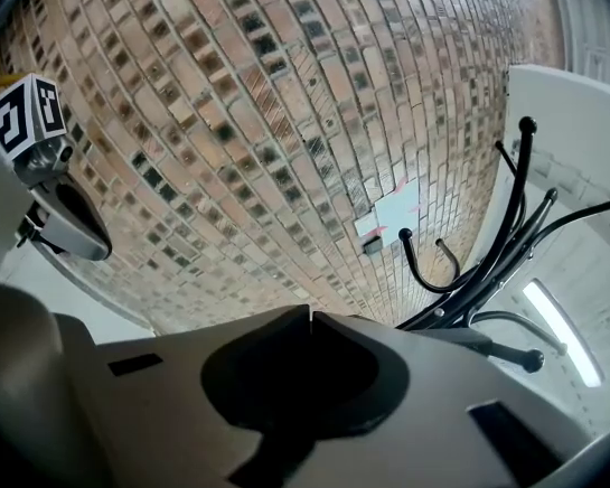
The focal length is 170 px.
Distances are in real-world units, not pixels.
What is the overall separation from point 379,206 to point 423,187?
0.726 feet

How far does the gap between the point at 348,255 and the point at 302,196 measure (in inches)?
14.56

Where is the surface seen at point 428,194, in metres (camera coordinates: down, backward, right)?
(-0.205, -0.602, 0.531)

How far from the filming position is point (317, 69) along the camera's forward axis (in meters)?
0.271

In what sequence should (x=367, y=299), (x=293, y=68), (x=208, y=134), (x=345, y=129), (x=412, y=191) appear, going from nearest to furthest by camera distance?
(x=293, y=68) → (x=208, y=134) → (x=345, y=129) → (x=412, y=191) → (x=367, y=299)

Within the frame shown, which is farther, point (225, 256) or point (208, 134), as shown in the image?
point (225, 256)

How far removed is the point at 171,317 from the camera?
0.789 metres

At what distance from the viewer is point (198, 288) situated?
0.668m

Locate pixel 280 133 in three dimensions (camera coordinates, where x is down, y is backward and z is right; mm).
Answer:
(-270, -363, -64)

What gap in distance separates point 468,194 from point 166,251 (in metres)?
1.436

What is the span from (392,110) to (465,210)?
2.786 feet

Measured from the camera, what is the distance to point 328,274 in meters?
0.794

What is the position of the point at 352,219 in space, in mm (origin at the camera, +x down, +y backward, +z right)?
(-87, -600, 173)

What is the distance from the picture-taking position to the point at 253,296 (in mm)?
782

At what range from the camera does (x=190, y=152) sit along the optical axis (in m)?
0.340

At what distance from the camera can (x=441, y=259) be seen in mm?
1073

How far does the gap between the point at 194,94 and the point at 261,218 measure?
0.378 meters

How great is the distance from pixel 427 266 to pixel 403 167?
913mm

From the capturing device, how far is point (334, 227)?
0.606 metres

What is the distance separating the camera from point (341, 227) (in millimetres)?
615

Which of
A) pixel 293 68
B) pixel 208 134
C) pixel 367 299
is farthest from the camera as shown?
pixel 367 299

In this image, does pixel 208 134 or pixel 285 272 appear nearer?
pixel 208 134
